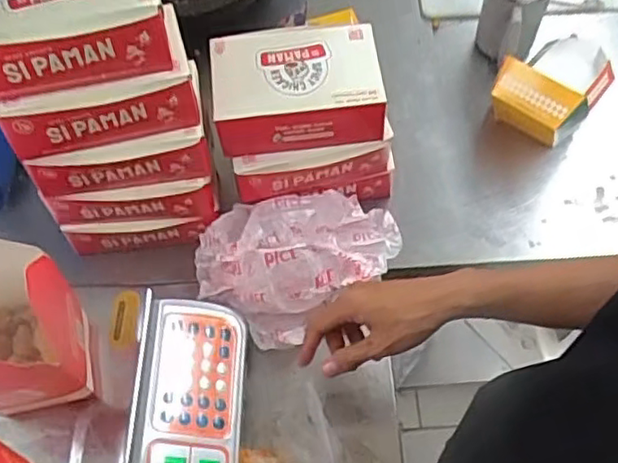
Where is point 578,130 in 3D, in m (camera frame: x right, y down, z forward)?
(0.345, -0.127, 0.838)

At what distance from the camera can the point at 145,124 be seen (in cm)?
61.6

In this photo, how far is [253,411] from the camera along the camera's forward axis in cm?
68.4

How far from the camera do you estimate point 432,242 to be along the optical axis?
2.513 feet

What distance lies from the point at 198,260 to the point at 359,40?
0.956ft

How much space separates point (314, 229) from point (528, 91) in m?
0.293

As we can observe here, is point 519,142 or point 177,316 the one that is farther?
point 519,142

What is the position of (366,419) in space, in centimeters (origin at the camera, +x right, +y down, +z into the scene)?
(6.2, 20.3, 68.9)

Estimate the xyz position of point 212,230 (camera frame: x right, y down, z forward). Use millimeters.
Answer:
(-105, 0, 715)

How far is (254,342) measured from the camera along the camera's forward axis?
0.688 m

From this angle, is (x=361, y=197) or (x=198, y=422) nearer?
(x=198, y=422)

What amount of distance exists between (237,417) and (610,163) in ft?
1.815

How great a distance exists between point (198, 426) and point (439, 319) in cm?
24.8

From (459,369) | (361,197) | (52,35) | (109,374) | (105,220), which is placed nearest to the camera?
(52,35)

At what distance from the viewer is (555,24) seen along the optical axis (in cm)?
90.9

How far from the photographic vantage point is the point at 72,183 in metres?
0.647

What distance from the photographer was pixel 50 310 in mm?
491

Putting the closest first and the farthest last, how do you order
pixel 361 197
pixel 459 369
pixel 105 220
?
pixel 105 220 < pixel 361 197 < pixel 459 369

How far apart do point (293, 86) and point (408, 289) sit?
0.242 m

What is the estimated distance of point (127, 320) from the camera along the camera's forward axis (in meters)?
0.610

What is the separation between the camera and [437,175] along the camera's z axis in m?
0.817

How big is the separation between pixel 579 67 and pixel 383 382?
1.644 ft

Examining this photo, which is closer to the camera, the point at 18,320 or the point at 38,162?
the point at 18,320
